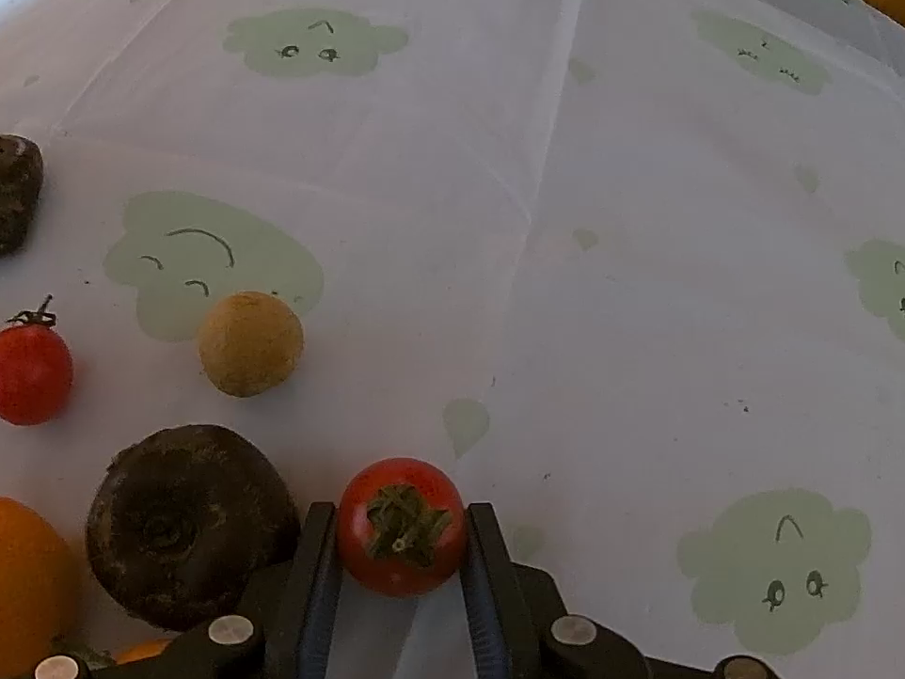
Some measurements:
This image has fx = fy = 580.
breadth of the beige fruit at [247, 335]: 2.4 centimeters
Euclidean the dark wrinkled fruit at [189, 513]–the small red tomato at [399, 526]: 4.0 centimeters
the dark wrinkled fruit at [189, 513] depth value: 10.4 centimeters
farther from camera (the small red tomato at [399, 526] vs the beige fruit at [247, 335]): the beige fruit
